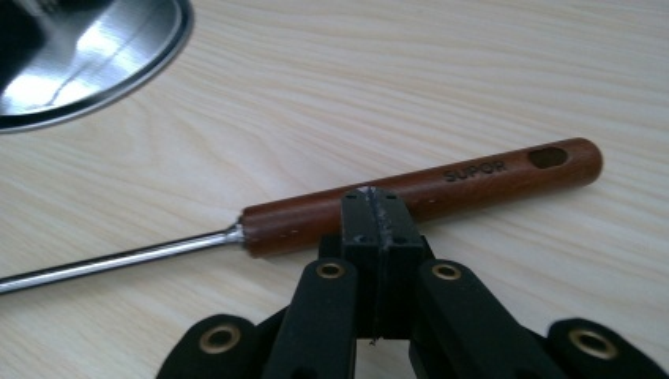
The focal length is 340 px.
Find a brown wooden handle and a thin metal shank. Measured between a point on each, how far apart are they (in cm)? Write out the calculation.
Brown wooden handle: at (286, 225), depth ≈ 9.5 cm
Thin metal shank: at (122, 259), depth ≈ 11.8 cm
Difference across the image ≈ 6.2 cm
Depth difference = 11.8 - 9.5 = 2.3 cm
Straight-line distance = √(difference across the image² + depth difference²) = √(6.2² + 2.3²) = 6.6 cm
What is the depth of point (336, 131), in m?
0.150
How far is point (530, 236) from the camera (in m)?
0.119
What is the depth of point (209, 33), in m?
0.197
